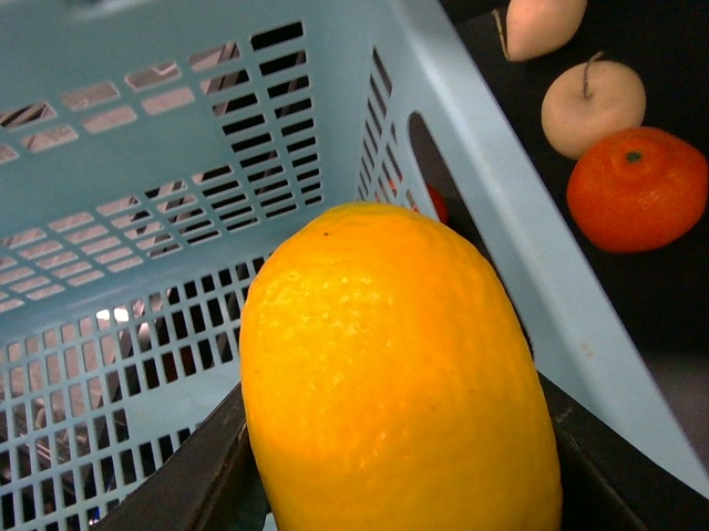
Are my finger tips less than 9.6 centimeters off from the orange at column 397, row 415?
yes
